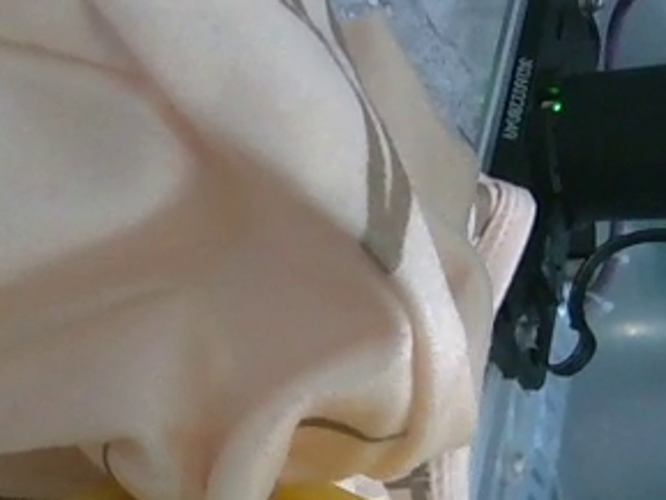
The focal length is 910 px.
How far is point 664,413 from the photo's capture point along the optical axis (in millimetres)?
600

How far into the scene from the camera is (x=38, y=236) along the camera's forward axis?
8.9cm

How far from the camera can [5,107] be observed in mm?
88

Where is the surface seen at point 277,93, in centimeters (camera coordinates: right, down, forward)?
(-0.5, -1.5, 8.8)

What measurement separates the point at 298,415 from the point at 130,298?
0.021 m

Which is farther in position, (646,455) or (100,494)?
(646,455)

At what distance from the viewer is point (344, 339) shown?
86 millimetres

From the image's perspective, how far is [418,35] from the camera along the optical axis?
309 mm

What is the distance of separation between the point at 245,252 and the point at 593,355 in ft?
1.334

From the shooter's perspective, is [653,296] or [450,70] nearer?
[450,70]

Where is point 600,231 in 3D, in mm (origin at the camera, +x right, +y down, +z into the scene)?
(122, -10, 444)

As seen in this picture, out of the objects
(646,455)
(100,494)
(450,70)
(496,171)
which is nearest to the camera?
(100,494)

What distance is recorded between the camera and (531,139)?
381 millimetres

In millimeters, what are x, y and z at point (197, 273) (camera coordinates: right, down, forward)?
(-14, 2, 91)

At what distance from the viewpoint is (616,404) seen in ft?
1.661

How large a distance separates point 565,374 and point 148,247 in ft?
1.165

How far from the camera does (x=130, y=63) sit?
3.39 inches

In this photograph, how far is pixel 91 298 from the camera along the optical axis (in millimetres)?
90

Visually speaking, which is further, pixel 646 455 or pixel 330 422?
pixel 646 455

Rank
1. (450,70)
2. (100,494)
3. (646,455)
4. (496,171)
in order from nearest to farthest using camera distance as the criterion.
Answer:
(100,494) < (450,70) < (496,171) < (646,455)

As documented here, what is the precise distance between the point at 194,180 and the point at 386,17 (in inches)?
8.38

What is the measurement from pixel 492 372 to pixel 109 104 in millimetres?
286
